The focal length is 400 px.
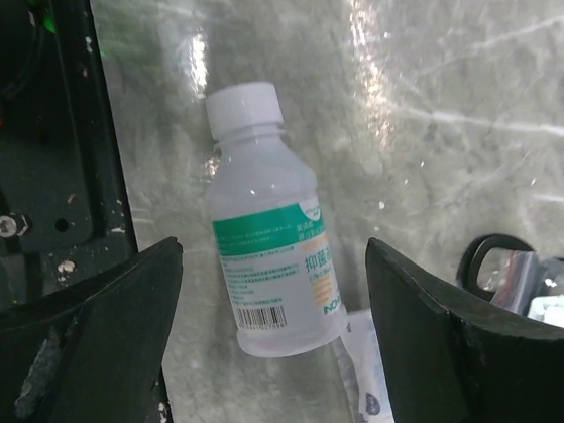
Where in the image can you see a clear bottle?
[268, 244]

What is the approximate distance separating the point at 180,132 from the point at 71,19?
0.072m

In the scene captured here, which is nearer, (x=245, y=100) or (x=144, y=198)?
(x=245, y=100)

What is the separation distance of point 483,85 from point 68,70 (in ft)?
0.616

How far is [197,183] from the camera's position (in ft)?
0.611

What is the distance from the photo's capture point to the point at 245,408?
19.7cm

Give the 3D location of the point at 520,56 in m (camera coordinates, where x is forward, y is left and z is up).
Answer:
(0.169, -0.105, 0.068)

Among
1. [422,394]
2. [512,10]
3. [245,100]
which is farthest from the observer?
[512,10]

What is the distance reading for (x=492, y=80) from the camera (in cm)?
17.1

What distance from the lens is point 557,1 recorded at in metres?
0.166

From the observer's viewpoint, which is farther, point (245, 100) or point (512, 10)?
point (512, 10)

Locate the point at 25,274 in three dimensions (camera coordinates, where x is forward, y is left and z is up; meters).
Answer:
(0.194, 0.125, -0.030)

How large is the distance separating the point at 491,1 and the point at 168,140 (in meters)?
0.157

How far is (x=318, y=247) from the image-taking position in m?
0.148

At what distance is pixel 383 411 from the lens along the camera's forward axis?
181mm

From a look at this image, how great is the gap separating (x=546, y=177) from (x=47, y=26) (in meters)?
0.232

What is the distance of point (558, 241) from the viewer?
0.177 m

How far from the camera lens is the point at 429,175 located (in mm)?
178
